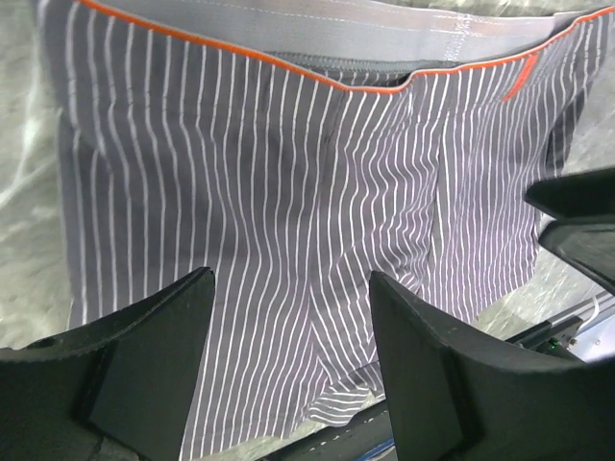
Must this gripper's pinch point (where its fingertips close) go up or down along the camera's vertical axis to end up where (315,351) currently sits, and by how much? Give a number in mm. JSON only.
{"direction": "down", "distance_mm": 61}

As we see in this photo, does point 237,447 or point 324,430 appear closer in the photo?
point 237,447

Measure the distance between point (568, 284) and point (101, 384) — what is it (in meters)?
0.534

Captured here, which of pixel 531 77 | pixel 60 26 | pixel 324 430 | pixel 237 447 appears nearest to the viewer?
pixel 60 26

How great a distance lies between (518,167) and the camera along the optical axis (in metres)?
0.270

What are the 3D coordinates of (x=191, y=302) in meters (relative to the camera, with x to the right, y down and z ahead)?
(-0.037, 0.022, 0.120)

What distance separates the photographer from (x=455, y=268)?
0.291 metres

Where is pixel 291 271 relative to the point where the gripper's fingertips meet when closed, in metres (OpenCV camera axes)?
(-0.002, 0.003, 0.054)

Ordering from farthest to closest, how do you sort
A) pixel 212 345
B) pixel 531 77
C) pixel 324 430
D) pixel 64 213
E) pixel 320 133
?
pixel 324 430 → pixel 531 77 → pixel 212 345 → pixel 320 133 → pixel 64 213

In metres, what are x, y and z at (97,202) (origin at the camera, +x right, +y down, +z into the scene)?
(-0.076, -0.011, 0.136)

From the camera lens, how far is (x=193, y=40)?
0.417 ft

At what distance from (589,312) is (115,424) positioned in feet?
2.259

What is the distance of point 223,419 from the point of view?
0.235 m

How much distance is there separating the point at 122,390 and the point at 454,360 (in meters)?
0.065

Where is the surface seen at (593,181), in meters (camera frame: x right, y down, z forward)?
(0.150, -0.027, 0.194)

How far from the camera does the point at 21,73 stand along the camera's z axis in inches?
4.27

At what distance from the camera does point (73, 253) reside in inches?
5.51

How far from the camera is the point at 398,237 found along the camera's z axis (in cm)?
23.7

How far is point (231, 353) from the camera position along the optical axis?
209mm

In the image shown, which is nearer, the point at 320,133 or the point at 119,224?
the point at 119,224

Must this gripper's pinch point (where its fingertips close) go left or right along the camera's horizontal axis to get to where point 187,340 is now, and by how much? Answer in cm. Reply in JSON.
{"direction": "left", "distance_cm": 3.1}

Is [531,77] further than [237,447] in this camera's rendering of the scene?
No

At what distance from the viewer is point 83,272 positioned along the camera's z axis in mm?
145

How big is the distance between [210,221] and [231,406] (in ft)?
0.435

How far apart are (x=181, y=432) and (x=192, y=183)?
0.089m

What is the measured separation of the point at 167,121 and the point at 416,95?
0.123m

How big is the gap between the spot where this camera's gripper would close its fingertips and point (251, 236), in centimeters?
3.8
